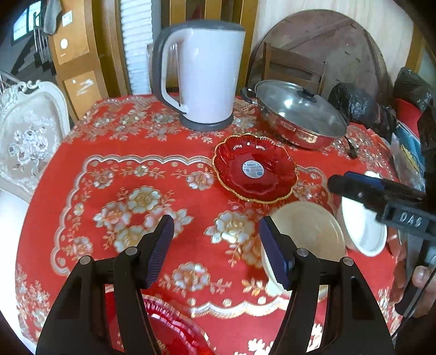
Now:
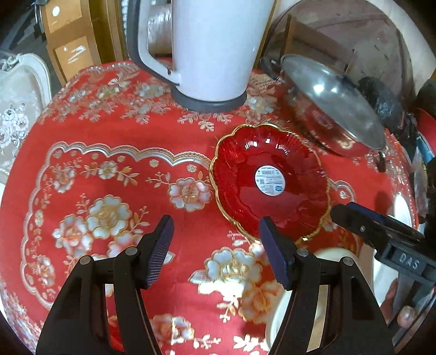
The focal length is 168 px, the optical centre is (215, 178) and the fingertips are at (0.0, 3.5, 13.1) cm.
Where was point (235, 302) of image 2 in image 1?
[238, 249]
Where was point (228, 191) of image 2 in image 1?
[226, 176]
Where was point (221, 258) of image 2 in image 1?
[225, 218]
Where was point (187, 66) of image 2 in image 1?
[191, 100]
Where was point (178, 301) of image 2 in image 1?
[196, 249]
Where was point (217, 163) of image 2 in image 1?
[216, 160]
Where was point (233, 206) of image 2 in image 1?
[230, 184]
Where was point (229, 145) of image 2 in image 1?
[223, 149]
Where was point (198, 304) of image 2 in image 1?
[211, 251]
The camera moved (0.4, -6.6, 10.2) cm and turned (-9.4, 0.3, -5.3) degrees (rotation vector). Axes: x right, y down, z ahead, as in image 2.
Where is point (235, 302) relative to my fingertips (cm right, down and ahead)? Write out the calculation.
Match in image 1: (238, 249)
Lens distortion: too large to triangulate
Estimated depth ≈ 14.5 cm
Right of the camera ≈ 2.1 cm
Down from the camera ≈ 13.4 cm
From the fingertips = (right, down, depth) - fingertips = (2.1, 13.4, 14.5) - (0.0, 3.5, 13.1) = (2.1, 9.9, 1.4) cm
Between the fingers? no
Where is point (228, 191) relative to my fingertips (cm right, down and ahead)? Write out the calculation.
Match in image 1: (226, 176)
Lens distortion: small
Corrected for the turn = (226, 176) rotated by (9.4, -0.3, 5.3) degrees = (227, 149)
Parallax in y = 149 - 191 = -42 px
Pixels from centre = 149 - 178 = -29 px
Depth = (focal length · move down - pixels from centre · move ahead) / parallax = (168 · (-6.6) - (-29) · 10.2) / (-42) = (-1108.8 - (-295.8)) / (-42) = -813 / (-42) = 19.4 cm
Right of the camera = (x - centre x) · depth / focal length = (228 - 215) · 19.4 / 168 = 1.5 cm
Down from the camera = (y - centre y) · depth / focal length = (191 - 178) · 19.4 / 168 = 1.5 cm
From the fingertips = (right, down, depth) - fingertips = (1.5, 1.5, 19.4) - (0.0, 3.5, 13.1) = (1.5, -2.0, 6.3) cm
Between the fingers? no
